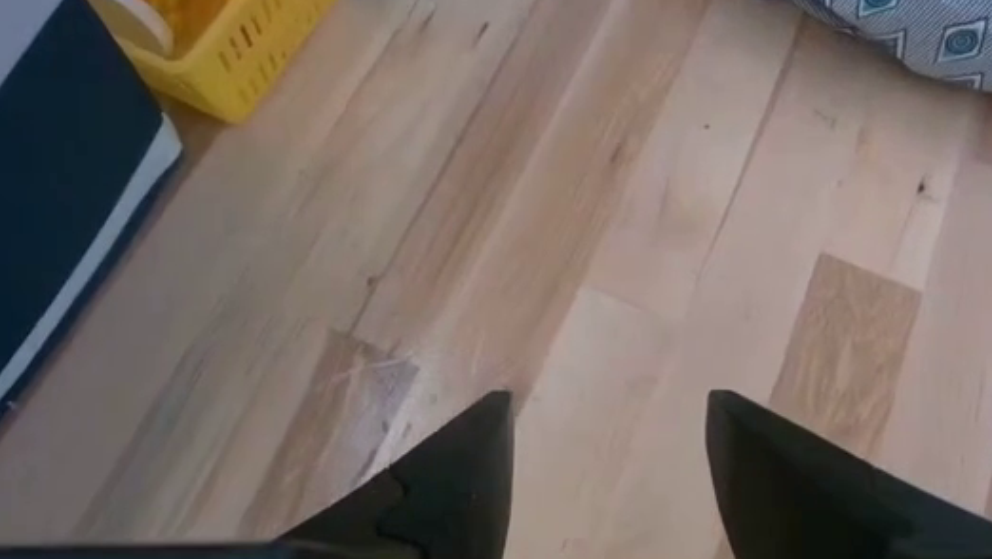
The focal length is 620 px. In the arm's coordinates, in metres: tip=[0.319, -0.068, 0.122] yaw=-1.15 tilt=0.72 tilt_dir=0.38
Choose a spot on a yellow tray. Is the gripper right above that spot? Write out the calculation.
Yellow tray: at (223, 75)
Going straight down, the gripper lands at: (579, 486)
Offset right in the picture ~ -0.142 m
Offset up in the picture ~ 0.152 m
Picture right, in the arm's axes = (cos(yaw), sin(yaw)) = (cos(-1.15), sin(-1.15)) = (0.408, -0.913)
Picture up, in the arm's axes = (-sin(yaw), cos(yaw)) = (0.913, 0.408)
Move = offset right * picture right + offset up * picture up = -0.142 * (0.408, -0.913) + 0.152 * (0.913, 0.408) = (0.081, 0.192) m
Goal = tip + move = (0.319, -0.068) + (0.081, 0.192) = (0.400, 0.124) m
Distance to move = sqrt(0.081**2 + 0.192**2) = 0.208 m
Lined up (within 0.02 m)? 0.208 >= 0.02, so no
